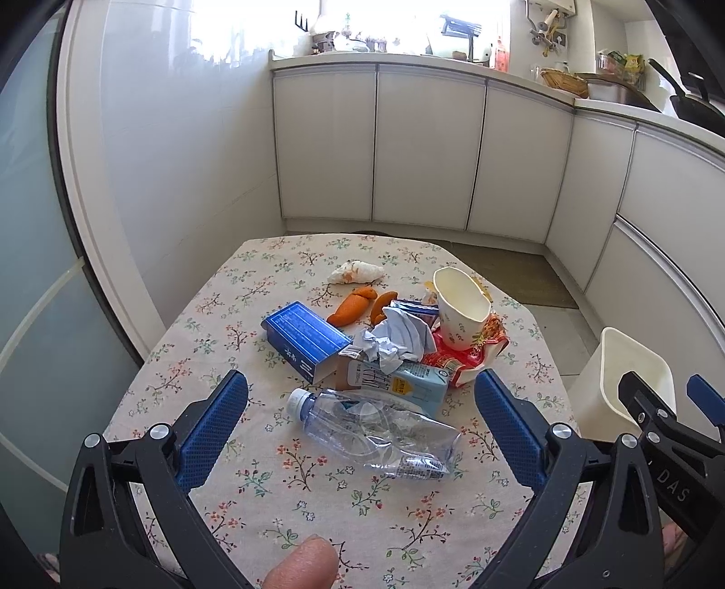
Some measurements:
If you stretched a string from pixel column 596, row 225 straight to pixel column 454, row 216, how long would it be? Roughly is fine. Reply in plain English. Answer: The Euclidean distance from pixel column 596, row 225 to pixel column 454, row 216 measures 59 centimeters.
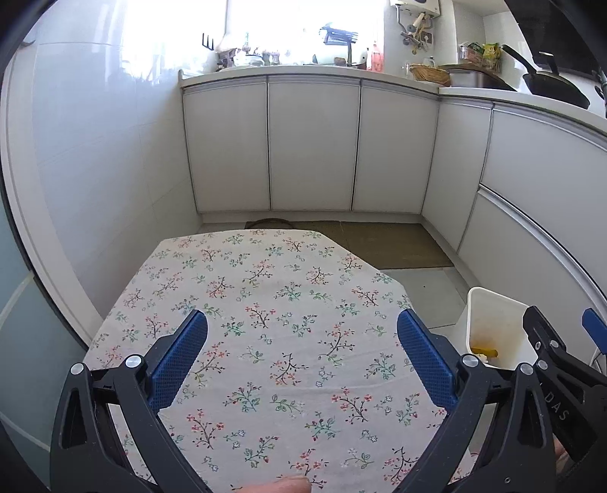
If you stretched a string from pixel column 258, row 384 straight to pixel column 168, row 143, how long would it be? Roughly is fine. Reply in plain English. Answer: The Euclidean distance from pixel column 258, row 384 to pixel column 168, row 143 measures 94 centimeters.
